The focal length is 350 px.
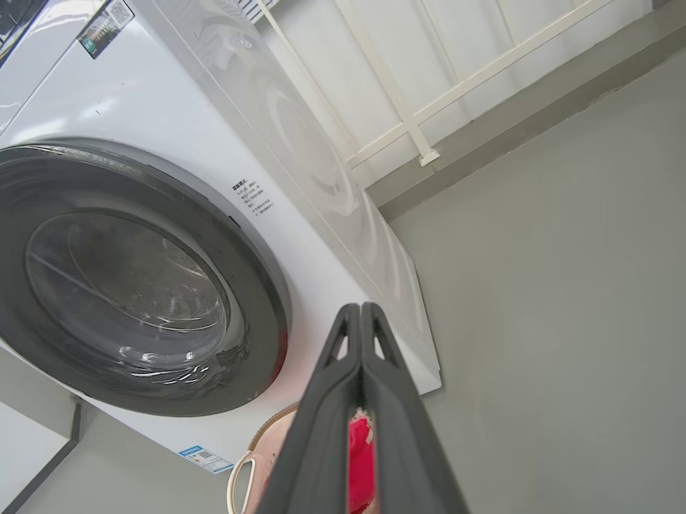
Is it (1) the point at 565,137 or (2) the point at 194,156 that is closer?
(2) the point at 194,156

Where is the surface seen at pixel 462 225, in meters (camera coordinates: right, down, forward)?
(0.353, -0.091, 1.050)

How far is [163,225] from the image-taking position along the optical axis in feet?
1.461

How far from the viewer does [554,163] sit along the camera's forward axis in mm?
1006

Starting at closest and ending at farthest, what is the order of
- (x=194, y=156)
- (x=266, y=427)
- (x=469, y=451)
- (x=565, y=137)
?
(x=194, y=156) < (x=469, y=451) < (x=266, y=427) < (x=565, y=137)

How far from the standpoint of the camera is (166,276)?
1.878ft

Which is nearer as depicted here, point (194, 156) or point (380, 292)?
point (194, 156)

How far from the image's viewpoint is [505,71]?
1303mm

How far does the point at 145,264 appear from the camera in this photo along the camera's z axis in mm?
559

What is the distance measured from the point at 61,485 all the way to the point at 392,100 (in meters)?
2.055

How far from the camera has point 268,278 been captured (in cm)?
46.7

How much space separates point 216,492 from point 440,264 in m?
0.806

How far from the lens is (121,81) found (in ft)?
1.263

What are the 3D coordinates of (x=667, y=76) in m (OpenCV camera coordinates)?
(0.925, -0.517, 0.989)

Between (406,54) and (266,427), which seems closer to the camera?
(266,427)

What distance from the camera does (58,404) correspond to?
1671 mm

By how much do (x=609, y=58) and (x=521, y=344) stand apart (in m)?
1.066

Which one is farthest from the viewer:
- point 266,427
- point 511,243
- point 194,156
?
point 511,243

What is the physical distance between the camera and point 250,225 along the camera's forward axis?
45.8cm

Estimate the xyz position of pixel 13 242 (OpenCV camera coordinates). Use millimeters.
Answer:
(-449, -20, 476)

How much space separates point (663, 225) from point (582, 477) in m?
0.497

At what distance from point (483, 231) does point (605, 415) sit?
58.5cm

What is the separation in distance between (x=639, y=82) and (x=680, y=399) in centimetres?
105.5
